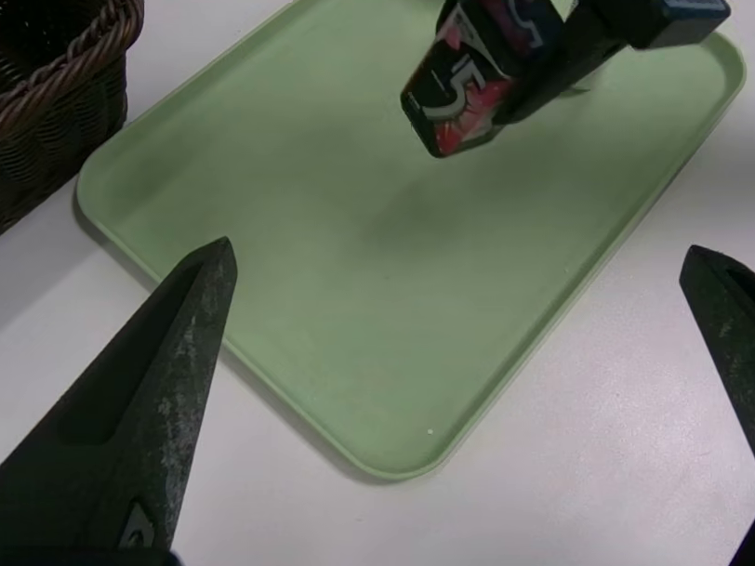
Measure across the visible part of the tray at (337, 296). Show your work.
Physical size ≈ 27.1 cm
Edges: (279, 11), (580, 289)
Apparent size = sqrt((580 - 279)^2 + (289 - 11)^2) = 410 px
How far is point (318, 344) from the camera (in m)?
0.33
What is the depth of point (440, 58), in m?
0.27
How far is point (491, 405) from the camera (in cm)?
32.2
